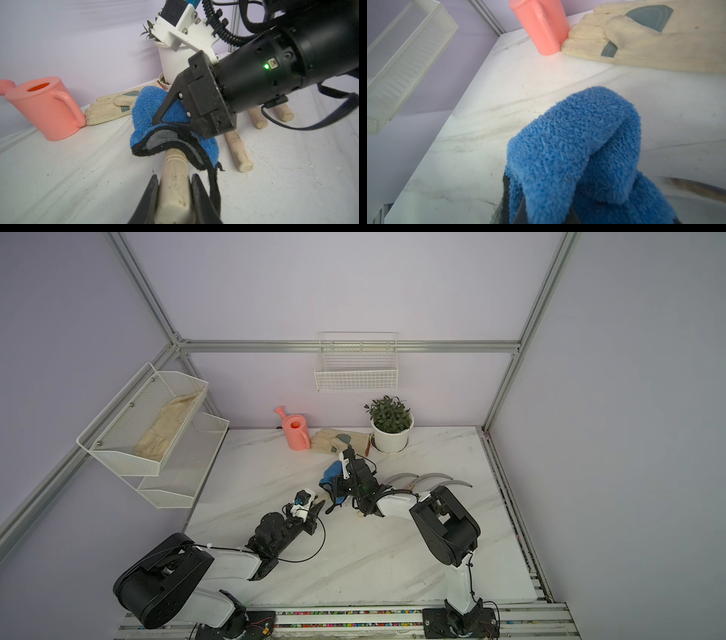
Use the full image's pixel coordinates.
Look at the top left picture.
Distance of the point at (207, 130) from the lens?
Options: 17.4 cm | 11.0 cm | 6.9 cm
11.0 cm
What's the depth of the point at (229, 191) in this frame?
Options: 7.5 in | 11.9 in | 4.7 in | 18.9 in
7.5 in
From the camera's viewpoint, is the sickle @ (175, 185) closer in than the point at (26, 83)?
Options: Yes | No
Yes
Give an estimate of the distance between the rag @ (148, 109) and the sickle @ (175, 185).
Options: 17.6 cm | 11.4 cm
11.4 cm
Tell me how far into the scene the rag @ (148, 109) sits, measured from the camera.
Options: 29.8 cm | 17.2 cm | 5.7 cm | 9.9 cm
17.2 cm
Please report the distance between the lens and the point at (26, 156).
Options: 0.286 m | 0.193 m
0.286 m
